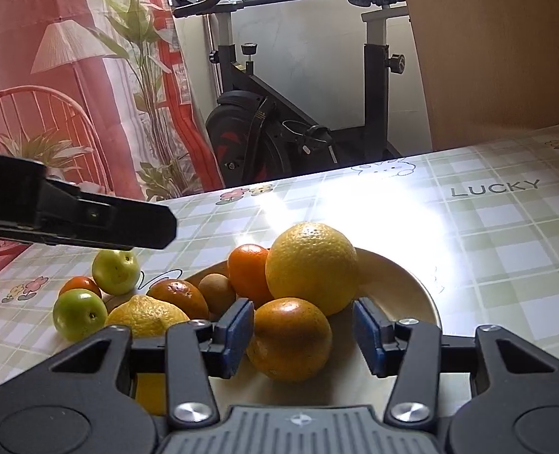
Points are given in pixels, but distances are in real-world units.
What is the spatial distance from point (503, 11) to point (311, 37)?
989mm

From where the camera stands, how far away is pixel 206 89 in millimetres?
1474

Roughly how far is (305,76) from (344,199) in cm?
113.5

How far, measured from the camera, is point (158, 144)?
3.560ft

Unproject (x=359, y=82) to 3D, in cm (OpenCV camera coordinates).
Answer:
(28.7, -52.1, 125.0)

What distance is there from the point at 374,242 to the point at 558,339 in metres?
0.165

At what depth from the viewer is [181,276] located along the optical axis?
1.082ft

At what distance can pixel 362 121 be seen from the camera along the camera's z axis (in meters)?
1.326

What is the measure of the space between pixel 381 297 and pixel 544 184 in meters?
0.214

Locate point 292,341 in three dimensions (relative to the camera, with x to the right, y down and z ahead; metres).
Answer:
(0.005, 0.046, 0.143)

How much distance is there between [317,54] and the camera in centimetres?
128.6

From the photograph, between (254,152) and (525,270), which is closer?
(525,270)

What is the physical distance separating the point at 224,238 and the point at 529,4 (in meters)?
0.502

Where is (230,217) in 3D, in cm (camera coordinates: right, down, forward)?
(-5.6, -1.0, 42.4)

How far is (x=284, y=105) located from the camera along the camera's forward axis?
113.2 cm

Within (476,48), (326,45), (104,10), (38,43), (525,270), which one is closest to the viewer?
(525,270)

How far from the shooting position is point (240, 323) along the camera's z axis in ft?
0.375

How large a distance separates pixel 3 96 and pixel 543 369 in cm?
91.4

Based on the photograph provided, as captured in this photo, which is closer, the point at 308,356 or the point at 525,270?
the point at 308,356

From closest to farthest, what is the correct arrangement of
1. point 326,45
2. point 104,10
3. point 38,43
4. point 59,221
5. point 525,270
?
point 59,221
point 525,270
point 38,43
point 104,10
point 326,45

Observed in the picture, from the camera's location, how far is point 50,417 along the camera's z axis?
0.050m

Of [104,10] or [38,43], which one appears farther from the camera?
[104,10]

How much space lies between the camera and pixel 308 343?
0.144 metres
